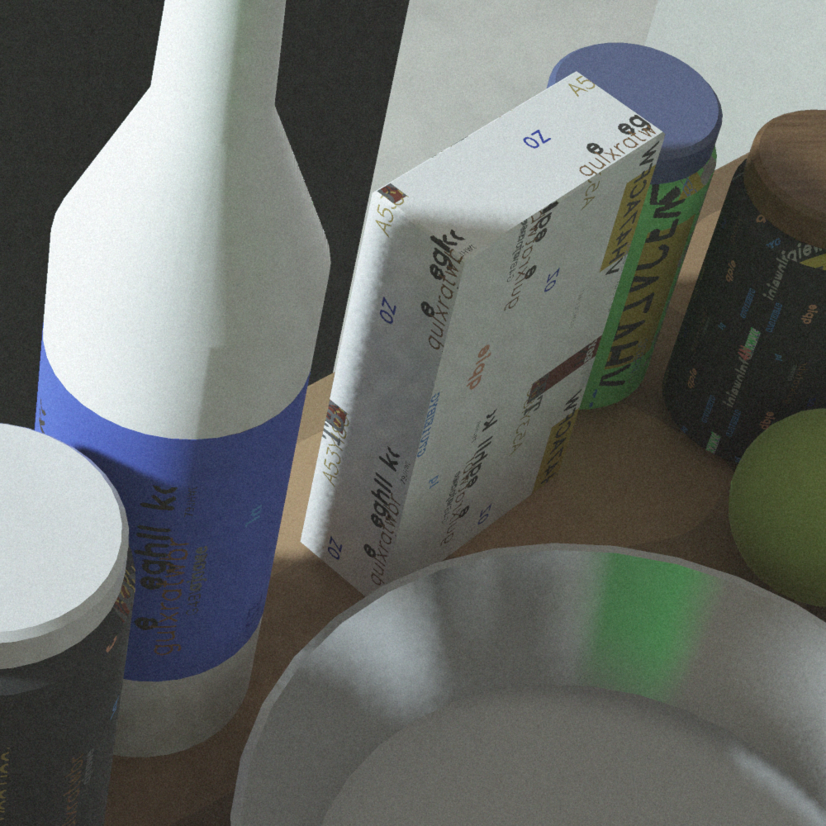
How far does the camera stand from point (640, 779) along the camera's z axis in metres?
0.795

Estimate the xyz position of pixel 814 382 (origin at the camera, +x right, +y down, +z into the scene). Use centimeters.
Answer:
(14.2, -1.1, 86.7)

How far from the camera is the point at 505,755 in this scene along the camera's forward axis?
2.600 ft

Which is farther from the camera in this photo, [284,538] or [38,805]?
[284,538]

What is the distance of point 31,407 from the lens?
139.4cm

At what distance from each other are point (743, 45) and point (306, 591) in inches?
47.39

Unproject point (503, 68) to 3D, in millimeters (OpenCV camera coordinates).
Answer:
(88, -335, 2384)

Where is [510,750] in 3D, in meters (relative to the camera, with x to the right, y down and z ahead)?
(0.031, 0.109, 0.794)

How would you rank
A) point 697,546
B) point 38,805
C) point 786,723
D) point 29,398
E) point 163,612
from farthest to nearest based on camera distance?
point 29,398 → point 697,546 → point 786,723 → point 163,612 → point 38,805

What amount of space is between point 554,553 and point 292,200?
0.205 metres

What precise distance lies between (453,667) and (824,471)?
5.59 inches

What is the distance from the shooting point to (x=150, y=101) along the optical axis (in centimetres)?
62.3

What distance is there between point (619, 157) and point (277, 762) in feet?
0.697

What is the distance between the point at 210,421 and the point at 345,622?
0.127 metres

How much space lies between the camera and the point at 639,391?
92.2 cm

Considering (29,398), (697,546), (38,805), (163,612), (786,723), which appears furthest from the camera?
(29,398)

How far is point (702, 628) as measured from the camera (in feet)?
2.657

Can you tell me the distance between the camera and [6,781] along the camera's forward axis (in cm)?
65.9

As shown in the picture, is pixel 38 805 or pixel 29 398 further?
pixel 29 398

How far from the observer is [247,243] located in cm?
63.2

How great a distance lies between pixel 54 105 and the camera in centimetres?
123.2

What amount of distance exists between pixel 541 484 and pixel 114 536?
0.866ft
